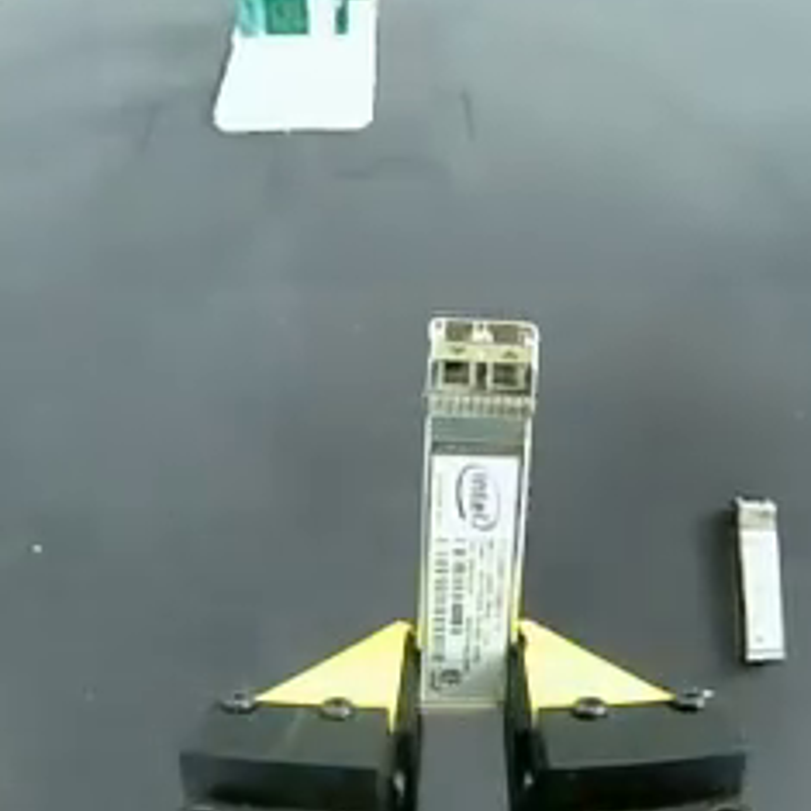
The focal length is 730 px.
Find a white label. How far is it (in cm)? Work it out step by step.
Location: (471, 488)
Opposite edges: (425, 577), (511, 582)
Apparent size = √((511 - 425)² + (582 - 577)²) = 86 px
Physical size ≈ 1.2 cm
Distance = focal length · physical size / apparent size = 730 · 1.2 / 86 = 10.2 cm
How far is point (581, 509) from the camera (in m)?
0.239
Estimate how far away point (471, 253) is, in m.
0.301
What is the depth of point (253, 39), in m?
0.328
